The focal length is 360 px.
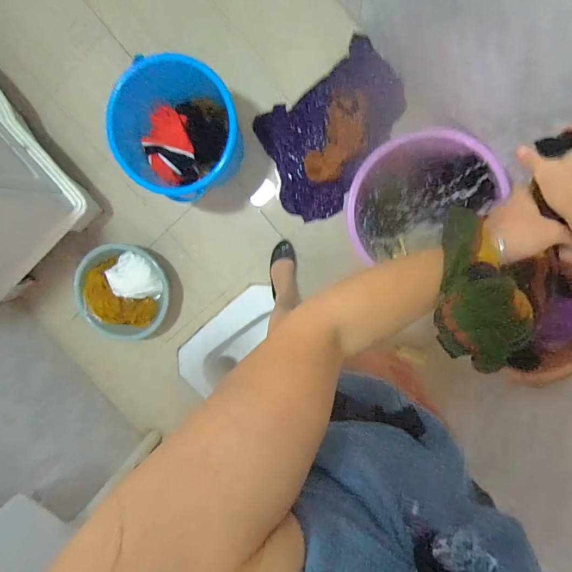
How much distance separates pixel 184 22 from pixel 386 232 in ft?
2.87

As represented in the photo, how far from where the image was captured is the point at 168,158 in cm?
97.4

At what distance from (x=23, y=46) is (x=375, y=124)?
1071 mm

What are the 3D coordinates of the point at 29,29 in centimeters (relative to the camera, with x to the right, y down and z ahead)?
(-75.8, -76.0, 105.8)

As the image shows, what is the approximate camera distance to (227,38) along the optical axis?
108.2 cm

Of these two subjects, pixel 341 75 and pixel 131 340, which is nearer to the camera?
pixel 341 75

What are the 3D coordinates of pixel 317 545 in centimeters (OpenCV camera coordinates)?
(1.5, 12.1, 16.9)

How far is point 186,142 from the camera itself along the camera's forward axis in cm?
99.5

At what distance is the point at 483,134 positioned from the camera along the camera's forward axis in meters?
0.87

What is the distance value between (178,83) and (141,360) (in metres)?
0.84

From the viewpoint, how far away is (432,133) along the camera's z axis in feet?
2.95

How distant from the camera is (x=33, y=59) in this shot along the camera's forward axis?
3.543ft

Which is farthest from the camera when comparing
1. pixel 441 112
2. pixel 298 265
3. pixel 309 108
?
pixel 298 265

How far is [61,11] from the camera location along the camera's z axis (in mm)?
1065

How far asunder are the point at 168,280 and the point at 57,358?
57.4 centimetres

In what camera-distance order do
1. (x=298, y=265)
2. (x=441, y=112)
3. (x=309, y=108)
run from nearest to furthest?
(x=441, y=112), (x=309, y=108), (x=298, y=265)

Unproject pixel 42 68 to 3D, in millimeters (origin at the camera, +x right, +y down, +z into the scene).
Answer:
(-736, -658, 1081)

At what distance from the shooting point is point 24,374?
4.067 feet

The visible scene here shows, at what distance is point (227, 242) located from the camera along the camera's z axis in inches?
47.62

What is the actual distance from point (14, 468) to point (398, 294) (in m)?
1.20

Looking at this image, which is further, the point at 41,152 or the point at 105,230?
the point at 105,230

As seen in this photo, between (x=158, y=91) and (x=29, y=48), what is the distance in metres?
0.52

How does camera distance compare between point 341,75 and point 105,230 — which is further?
point 105,230
